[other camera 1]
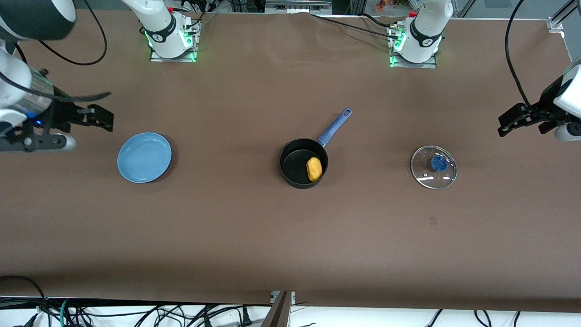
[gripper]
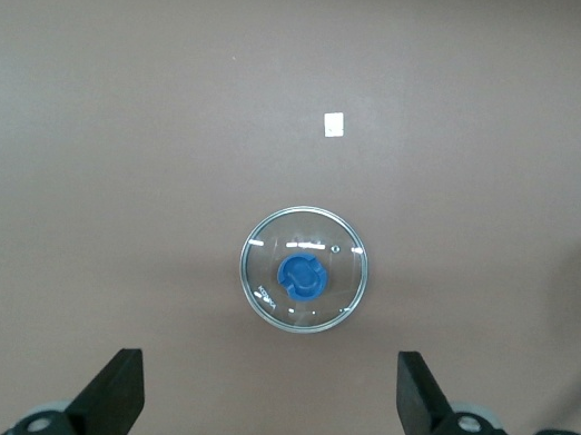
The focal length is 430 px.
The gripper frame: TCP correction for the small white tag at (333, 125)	Right by 2.1 in / up by 4.7 in
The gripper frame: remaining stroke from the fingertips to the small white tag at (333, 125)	16.6 in
